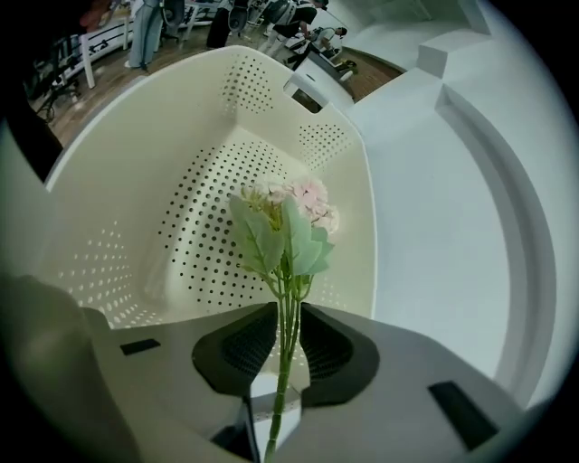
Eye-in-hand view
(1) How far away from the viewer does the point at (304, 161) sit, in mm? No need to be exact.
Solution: 289
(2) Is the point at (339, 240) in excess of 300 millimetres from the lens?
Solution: Nope.
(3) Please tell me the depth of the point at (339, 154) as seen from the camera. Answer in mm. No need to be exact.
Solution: 244
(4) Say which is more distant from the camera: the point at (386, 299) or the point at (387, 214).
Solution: point at (387, 214)
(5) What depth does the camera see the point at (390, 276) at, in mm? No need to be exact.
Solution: 581
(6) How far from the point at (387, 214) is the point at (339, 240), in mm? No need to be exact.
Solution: 704
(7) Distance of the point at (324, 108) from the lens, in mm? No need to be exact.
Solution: 181
